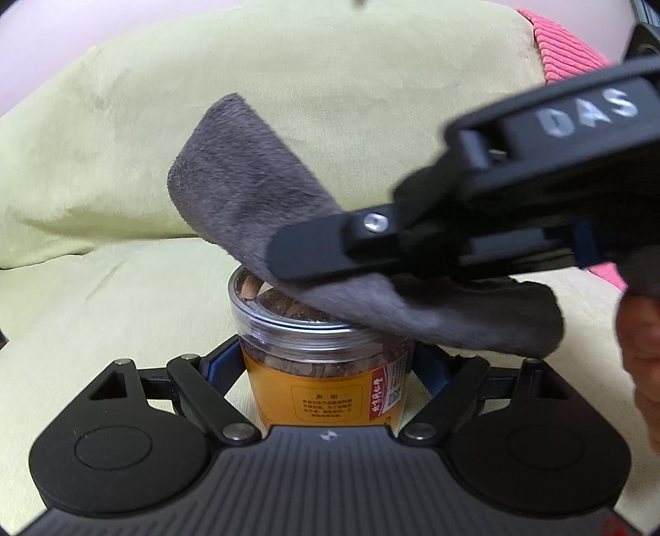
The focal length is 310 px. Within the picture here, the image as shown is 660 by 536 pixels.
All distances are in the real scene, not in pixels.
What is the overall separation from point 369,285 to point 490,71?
0.465 meters

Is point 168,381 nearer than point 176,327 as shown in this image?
Yes

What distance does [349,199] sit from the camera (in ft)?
1.332

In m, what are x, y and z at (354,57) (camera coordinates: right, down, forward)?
(0.027, -0.286, 0.332)

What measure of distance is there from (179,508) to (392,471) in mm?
41

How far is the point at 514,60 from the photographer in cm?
34.9

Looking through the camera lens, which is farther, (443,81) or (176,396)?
(443,81)

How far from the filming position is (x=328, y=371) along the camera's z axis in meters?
0.104

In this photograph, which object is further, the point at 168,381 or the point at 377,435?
the point at 168,381

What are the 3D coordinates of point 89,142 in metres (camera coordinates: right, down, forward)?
(-0.420, -0.226, 0.369)

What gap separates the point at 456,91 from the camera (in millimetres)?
353

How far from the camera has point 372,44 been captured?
0.326 m

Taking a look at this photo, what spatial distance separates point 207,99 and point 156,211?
18.9 centimetres

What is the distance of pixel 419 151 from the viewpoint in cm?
37.9

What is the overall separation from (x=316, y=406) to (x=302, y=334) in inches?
1.27

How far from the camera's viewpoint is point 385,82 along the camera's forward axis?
13.55 inches

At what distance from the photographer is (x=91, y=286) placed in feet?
0.939
